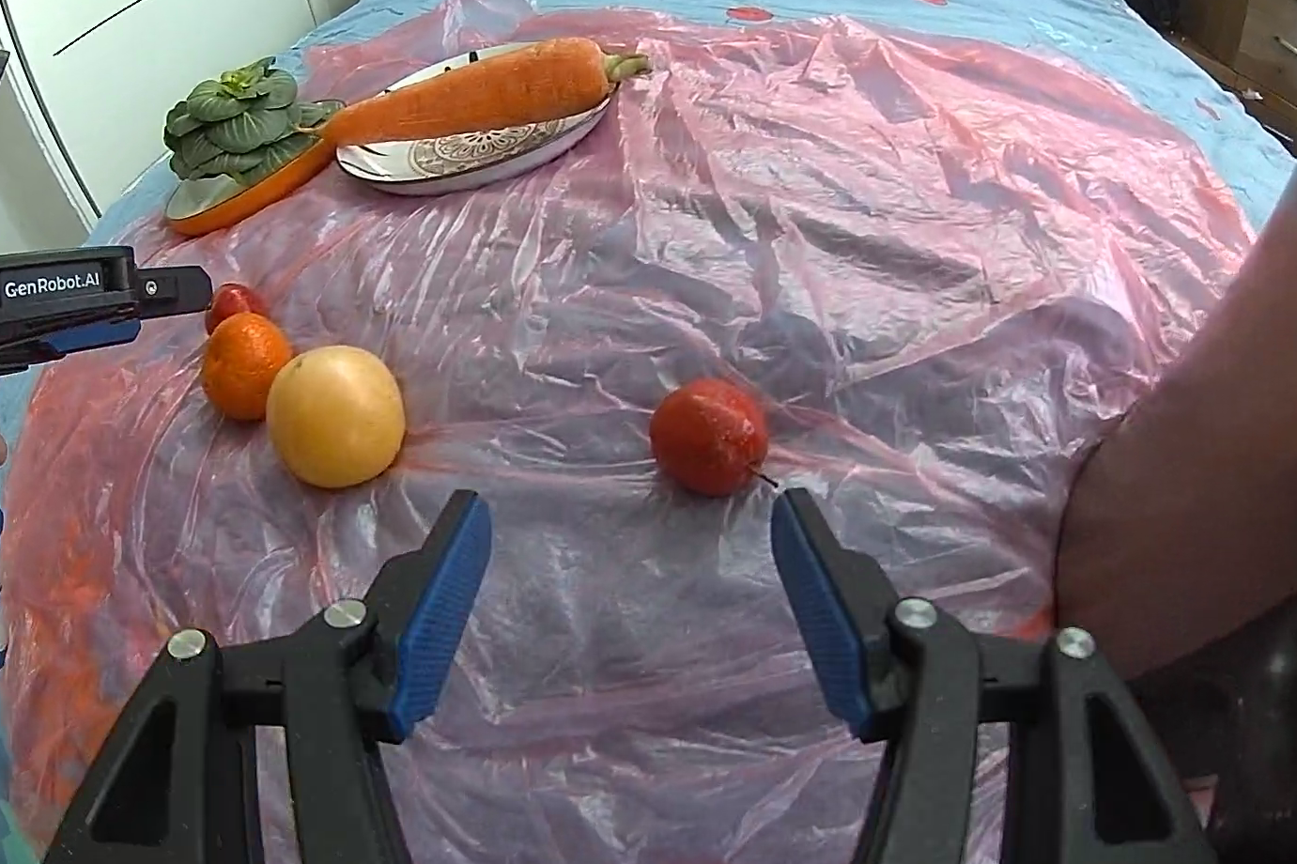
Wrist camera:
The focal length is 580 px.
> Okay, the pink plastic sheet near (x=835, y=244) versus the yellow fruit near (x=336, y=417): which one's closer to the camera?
Going with the yellow fruit.
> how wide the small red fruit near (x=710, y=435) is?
Around 3.3 centimeters across.
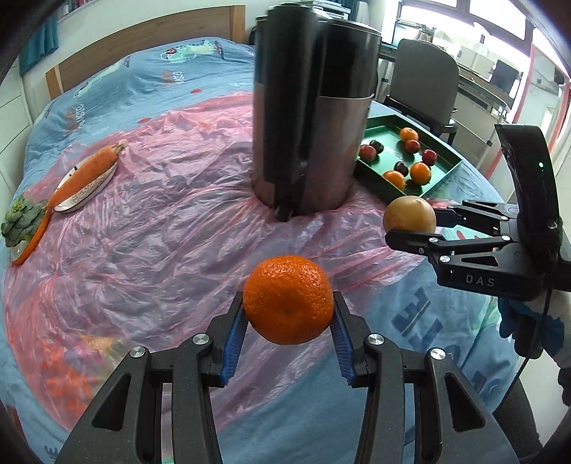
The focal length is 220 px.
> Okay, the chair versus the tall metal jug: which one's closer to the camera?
Going with the tall metal jug.
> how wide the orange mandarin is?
Around 4.3 centimeters across.
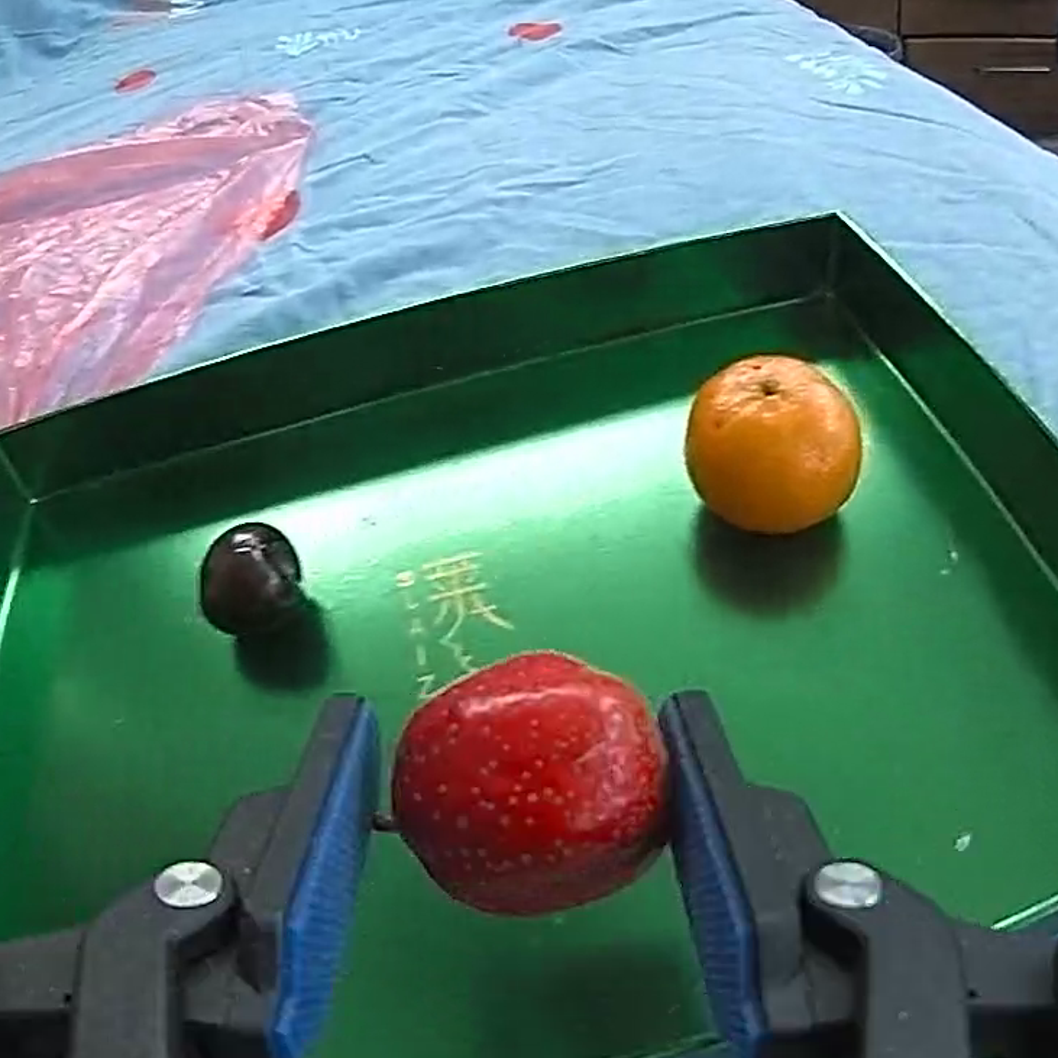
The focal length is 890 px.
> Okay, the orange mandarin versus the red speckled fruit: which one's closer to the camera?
Going with the red speckled fruit.
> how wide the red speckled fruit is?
Around 3.3 centimeters across.
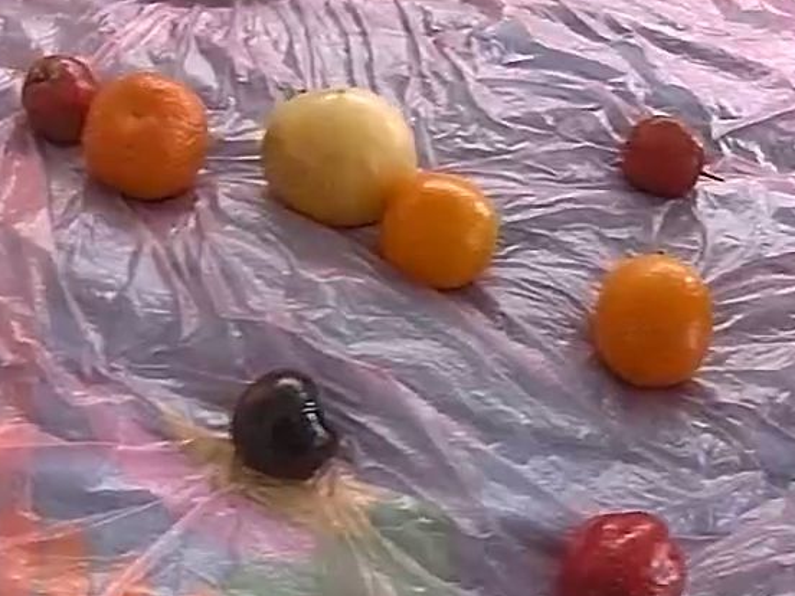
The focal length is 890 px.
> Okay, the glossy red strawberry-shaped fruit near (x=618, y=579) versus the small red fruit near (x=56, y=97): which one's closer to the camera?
Going with the glossy red strawberry-shaped fruit.
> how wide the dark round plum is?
Around 2.7 centimeters across.
